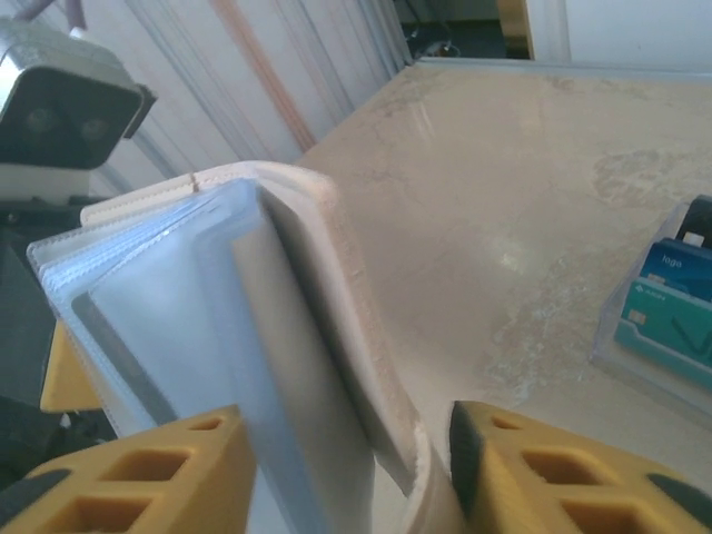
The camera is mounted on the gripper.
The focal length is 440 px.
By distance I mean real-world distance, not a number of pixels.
**Question:** Measure how far pixel 702,138 and pixel 100,339 are from each other.
**Answer:** 0.529m

**Question:** Out of pixel 100,339 and pixel 655,391, which one is the farther away?
**Answer:** Pixel 655,391

**Question:** Is it the case that pixel 581,194 is closer to the camera than pixel 279,87? Answer yes or no.
**Answer:** Yes

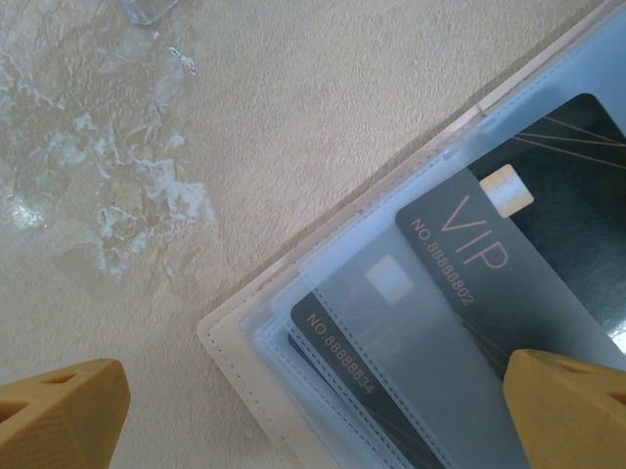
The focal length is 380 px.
**Question:** Measure how far pixel 462,302 and pixel 197,258 are from each other.
**Answer:** 0.076m

**Question:** Is it the case that pixel 550,230 is closer to the camera than pixel 197,258? Answer yes or no.
**Answer:** Yes

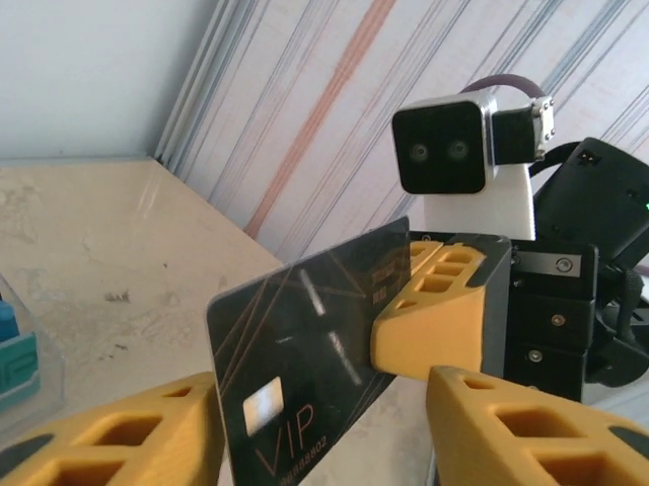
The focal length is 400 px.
**Question:** Measure how far pixel 120,392 and pixel 254,331 are from each other.
**Answer:** 0.374m

**Question:** Is it the case that pixel 425,371 is closer to the camera than pixel 152,16? Answer yes or no.
**Answer:** Yes

